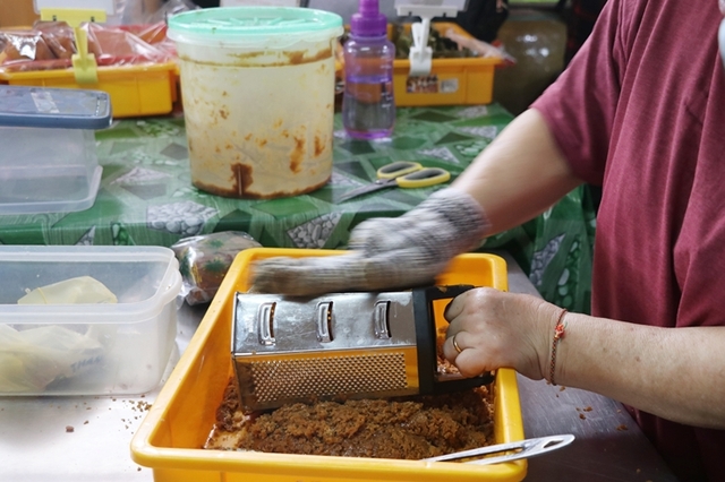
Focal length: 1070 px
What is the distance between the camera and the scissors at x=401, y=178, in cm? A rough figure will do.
149 centimeters.

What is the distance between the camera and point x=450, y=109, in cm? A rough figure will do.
184 centimeters.

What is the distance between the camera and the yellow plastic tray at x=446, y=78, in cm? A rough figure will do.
182 centimeters.

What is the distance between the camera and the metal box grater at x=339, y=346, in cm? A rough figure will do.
101 centimeters.

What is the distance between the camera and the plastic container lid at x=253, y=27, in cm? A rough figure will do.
135 centimeters.

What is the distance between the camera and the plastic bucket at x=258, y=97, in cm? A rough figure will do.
138 centimeters.

